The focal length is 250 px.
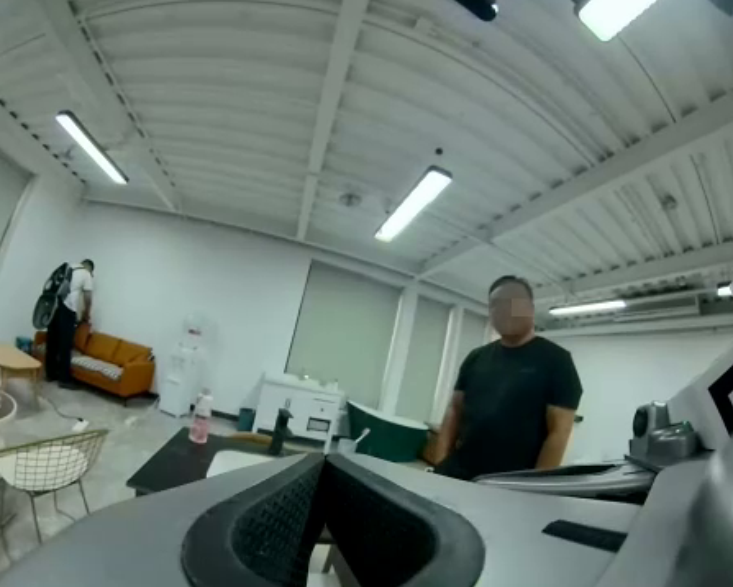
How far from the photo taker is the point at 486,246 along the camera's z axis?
2739 millimetres

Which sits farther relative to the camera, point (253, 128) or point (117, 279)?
point (117, 279)

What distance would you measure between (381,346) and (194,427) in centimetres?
319.0

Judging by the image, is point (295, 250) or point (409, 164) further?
point (295, 250)

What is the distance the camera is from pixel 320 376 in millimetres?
3271

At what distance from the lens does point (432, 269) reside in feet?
11.626

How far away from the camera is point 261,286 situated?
126.28 inches

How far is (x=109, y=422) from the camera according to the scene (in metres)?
1.328

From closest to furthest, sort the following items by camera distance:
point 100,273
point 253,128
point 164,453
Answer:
point 164,453, point 253,128, point 100,273

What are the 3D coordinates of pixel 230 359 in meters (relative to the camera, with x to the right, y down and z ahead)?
(-1.774, 0.849, 2.831)

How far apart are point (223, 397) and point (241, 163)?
2839mm

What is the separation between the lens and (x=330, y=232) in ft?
11.242

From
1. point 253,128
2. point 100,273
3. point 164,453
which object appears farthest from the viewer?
point 100,273

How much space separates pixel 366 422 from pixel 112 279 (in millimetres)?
4037

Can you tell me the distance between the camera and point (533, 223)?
2106mm

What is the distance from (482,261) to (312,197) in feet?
7.818

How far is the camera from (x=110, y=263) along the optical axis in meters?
2.425

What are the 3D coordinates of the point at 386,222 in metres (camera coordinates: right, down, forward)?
(0.197, -0.687, 2.413)

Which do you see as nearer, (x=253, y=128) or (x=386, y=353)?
(x=253, y=128)

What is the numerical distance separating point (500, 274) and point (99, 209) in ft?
20.420

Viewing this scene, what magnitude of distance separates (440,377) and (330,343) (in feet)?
6.372

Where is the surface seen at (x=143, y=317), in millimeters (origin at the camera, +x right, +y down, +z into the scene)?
(-2965, 221, 2489)

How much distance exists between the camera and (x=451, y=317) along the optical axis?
4259mm
